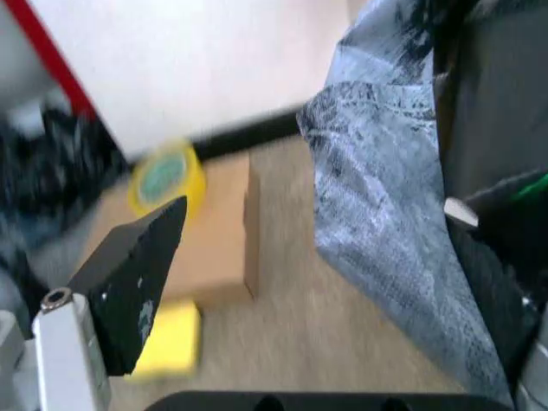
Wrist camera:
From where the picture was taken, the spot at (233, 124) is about 60.3 cm away.
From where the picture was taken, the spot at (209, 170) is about 51.8 cm away.
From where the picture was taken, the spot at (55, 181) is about 64.7 cm away.
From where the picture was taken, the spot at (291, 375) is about 37.0 cm away.
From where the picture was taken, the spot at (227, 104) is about 57.7 cm away.
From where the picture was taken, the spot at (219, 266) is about 41.1 cm away.
